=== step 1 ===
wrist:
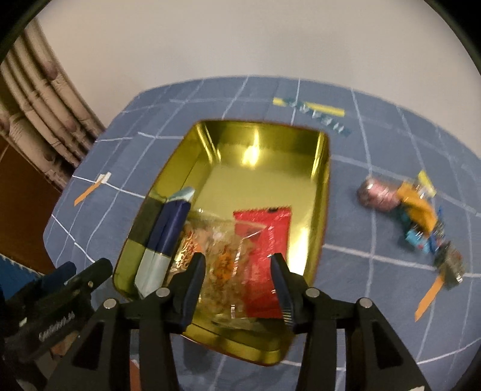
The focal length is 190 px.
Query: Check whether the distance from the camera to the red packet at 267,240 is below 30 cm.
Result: Yes.
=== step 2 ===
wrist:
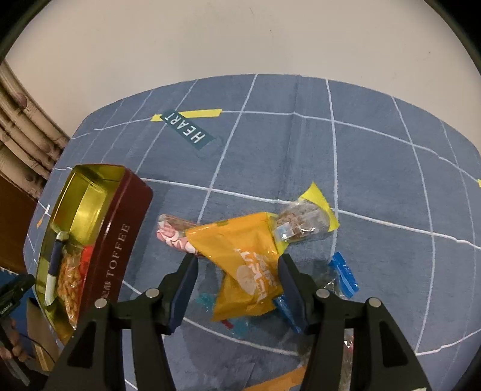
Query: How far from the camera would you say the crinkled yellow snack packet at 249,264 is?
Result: 10 cm.
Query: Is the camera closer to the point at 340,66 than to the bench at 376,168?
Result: No.
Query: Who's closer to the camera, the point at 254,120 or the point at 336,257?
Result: The point at 336,257.
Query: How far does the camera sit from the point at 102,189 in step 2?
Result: 23 cm.
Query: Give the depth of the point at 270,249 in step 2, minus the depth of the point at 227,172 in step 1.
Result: -13 cm.
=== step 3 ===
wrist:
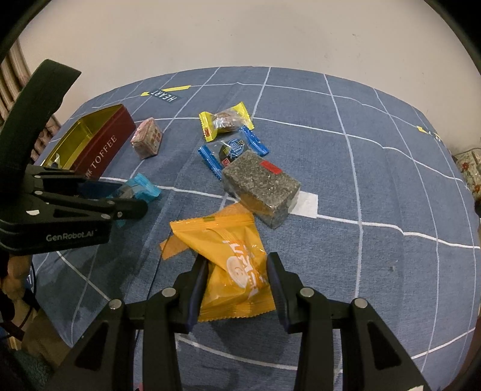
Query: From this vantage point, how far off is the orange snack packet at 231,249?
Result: 11 cm.
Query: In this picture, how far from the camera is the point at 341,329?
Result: 6 cm.
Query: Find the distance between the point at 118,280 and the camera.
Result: 13 cm.
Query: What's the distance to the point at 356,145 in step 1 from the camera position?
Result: 22 cm.
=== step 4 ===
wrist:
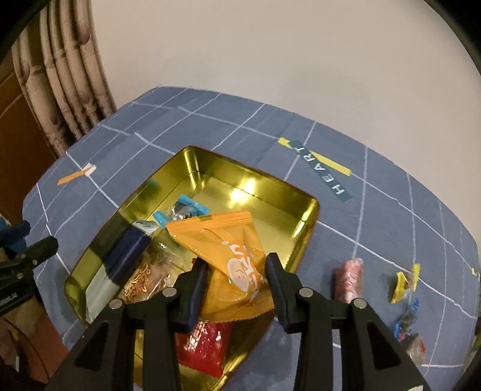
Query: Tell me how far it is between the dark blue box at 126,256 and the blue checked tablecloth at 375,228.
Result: 31 cm.
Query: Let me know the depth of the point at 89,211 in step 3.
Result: 9 cm.
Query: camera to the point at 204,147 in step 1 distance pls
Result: 26 cm.
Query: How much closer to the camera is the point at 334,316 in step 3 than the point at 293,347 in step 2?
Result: 5 cm.
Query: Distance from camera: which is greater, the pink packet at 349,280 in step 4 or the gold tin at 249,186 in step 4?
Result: The gold tin.
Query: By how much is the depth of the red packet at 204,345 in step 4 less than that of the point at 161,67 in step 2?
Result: 16 cm.
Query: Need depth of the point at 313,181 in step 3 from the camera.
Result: 17 cm.
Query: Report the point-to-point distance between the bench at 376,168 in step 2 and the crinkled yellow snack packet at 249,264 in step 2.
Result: 17 cm.
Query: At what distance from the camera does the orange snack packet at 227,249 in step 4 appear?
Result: 10 cm.
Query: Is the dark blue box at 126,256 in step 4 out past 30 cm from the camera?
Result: No.
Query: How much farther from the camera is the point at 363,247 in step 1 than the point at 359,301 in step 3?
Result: 10 cm.
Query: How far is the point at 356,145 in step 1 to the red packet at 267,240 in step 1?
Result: 20 cm.
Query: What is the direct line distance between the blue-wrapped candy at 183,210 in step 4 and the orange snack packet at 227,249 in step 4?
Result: 10 cm.
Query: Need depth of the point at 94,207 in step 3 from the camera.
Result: 10 cm.
